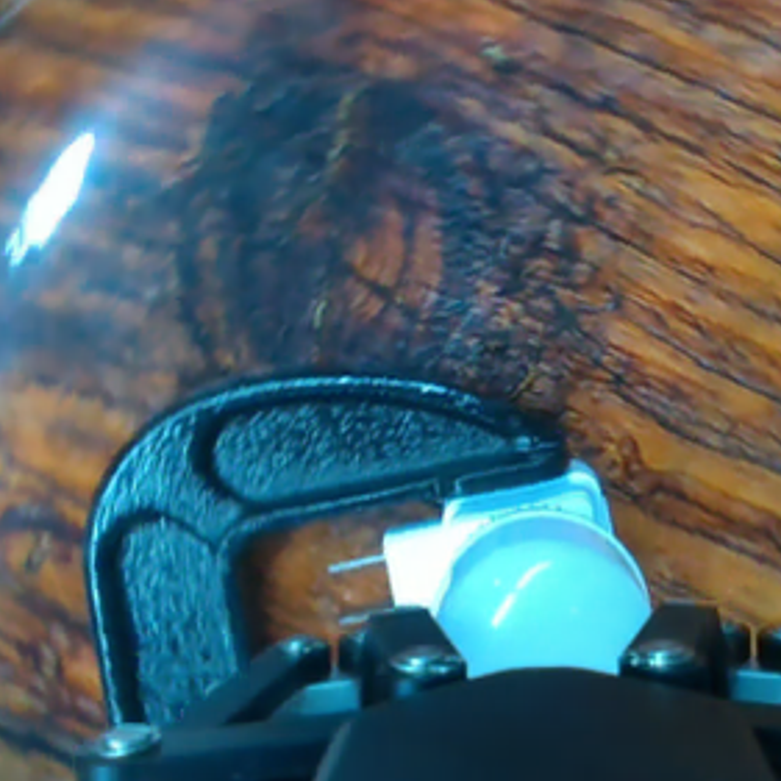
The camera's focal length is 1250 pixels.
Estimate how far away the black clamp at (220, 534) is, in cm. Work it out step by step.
Real size ≈ 11.8 cm
Edge pixels: (92, 617), (448, 389)
Apparent size = √((448 - 92)² + (617 - 389)²) = 423 px
Depth = focal length × real size / apparent size = 1250 × 11.8 / 423 = 34.9 cm
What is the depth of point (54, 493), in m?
0.363
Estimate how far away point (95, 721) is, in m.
0.365
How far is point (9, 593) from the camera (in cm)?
36.3
